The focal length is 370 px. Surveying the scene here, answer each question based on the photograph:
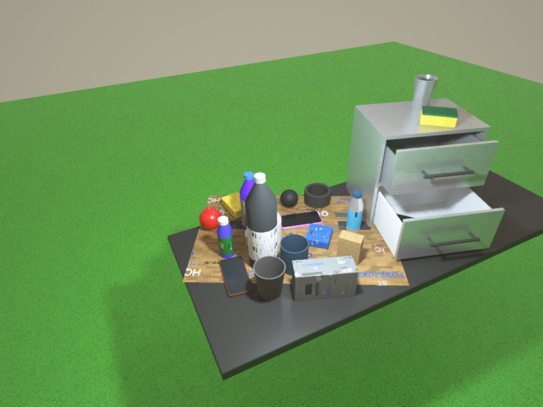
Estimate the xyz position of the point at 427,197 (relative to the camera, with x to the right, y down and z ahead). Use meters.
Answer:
(0.561, -0.021, 1.333)

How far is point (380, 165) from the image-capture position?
1134 mm

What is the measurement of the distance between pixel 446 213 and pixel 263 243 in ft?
2.26

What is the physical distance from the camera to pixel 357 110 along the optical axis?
126.0cm

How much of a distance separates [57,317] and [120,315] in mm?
318

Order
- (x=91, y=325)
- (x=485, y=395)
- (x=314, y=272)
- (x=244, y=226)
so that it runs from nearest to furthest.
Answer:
(x=314, y=272) < (x=244, y=226) < (x=485, y=395) < (x=91, y=325)

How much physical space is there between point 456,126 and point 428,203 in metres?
0.33

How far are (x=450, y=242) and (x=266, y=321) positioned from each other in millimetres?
569

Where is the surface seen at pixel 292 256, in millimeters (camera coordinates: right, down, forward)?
(59, 151, 1052)

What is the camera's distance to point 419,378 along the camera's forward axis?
1571 mm

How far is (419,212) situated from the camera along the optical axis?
51.43 inches

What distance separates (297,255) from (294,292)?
10.3 cm

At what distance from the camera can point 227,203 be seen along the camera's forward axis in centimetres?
134.0

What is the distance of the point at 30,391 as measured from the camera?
1.57 meters

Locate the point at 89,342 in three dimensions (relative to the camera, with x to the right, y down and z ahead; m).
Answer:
(-0.853, 0.656, 1.748)

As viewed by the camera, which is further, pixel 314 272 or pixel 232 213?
pixel 232 213

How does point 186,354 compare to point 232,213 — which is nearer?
point 232,213

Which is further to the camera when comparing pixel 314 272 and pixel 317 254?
pixel 317 254

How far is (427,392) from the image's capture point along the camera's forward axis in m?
1.52

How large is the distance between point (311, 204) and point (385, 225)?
29.1cm

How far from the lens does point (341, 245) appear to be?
3.649 ft

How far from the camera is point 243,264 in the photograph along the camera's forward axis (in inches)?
44.44

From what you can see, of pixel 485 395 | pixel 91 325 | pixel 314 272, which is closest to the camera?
pixel 314 272
